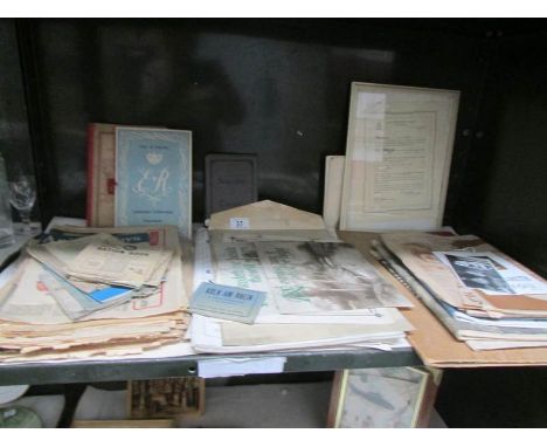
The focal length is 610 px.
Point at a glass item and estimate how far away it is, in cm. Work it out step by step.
Position in the image: (23, 199)
Opposite edges: (21, 176), (26, 233)
Size in pixels = √((26 − 21)² + (233 − 176)²) = 57 px
Physical size ≈ 12.0 cm
Distance = focal length × physical size / size in pixels = 610 × 12.0 / 57 = 128.4 cm
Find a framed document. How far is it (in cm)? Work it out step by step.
Position in the image: (397, 157)
Opposite edges: (383, 229), (410, 87)
Size in pixels = √((410 − 383)² + (229 − 87)²) = 145 px
Physical size ≈ 32.7 cm
Distance = focal length × physical size / size in pixels = 610 × 32.7 / 145 = 137.6 cm
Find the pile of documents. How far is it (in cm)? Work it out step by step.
Position in the image: (291, 294)
Opposite edges: (198, 280), (410, 305)
Size in pixels = √((410 − 198)² + (305 − 280)²) = 213 px
Physical size ≈ 37.3 cm
Distance = focal length × physical size / size in pixels = 610 × 37.3 / 213 = 106.8 cm
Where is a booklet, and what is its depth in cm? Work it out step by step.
Position in the image: (227, 302)
Opposite edges: (192, 298), (261, 305)
Size in pixels = √((261 − 192)² + (305 − 298)²) = 69 px
Physical size ≈ 11.6 cm
Distance = focal length × physical size / size in pixels = 610 × 11.6 / 69 = 102.6 cm
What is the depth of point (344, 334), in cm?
97.0
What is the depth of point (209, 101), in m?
1.310
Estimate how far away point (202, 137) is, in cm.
133.5
